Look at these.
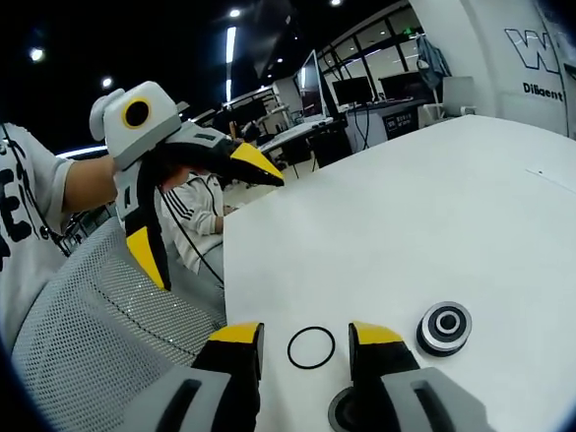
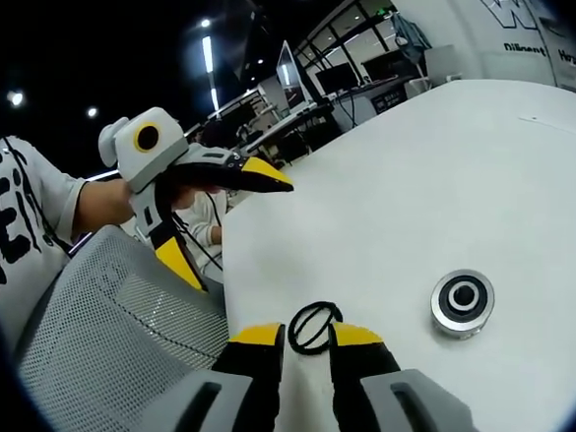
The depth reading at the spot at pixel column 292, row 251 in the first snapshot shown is 286 millimeters.
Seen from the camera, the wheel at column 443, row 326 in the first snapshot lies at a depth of 100 millimeters.
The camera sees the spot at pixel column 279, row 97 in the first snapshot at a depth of 4682 millimeters.
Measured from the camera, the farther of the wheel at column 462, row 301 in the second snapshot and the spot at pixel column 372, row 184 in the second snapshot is the spot at pixel column 372, row 184 in the second snapshot.
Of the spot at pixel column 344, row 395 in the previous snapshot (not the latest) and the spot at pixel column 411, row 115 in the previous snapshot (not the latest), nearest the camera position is the spot at pixel column 344, row 395 in the previous snapshot (not the latest).
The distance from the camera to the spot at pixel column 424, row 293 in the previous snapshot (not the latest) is 147 millimeters.
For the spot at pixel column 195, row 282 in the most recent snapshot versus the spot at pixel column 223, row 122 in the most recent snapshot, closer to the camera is the spot at pixel column 195, row 282 in the most recent snapshot.
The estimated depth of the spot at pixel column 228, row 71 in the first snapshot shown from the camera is 3452 millimeters.
